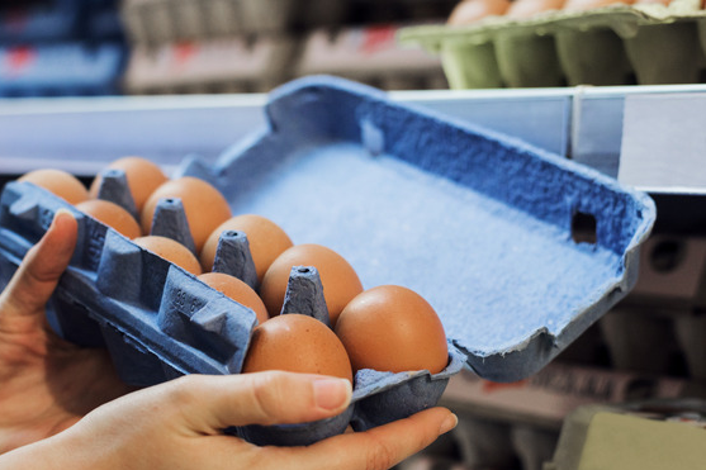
how big is the blue egg carton at (384, 229) lengthwise
Tell me briefly.
End to end, the blue egg carton at (384, 229) spans about 306 millimeters.
Set the gripper width for the brown egg at (393, 331): how wide is it? Tell me briefly.
The true width of the brown egg at (393, 331) is 45 millimeters.
